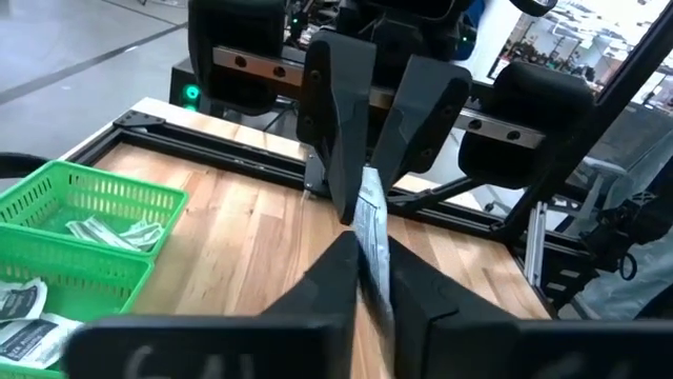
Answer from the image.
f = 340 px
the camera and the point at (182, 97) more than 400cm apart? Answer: no
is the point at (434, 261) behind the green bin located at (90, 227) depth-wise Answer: yes
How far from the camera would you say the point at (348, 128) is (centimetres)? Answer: 13.7cm
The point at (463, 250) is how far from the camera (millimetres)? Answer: 647mm
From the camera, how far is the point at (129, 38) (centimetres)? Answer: 348.9cm
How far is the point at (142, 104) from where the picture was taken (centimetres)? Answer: 69.8cm
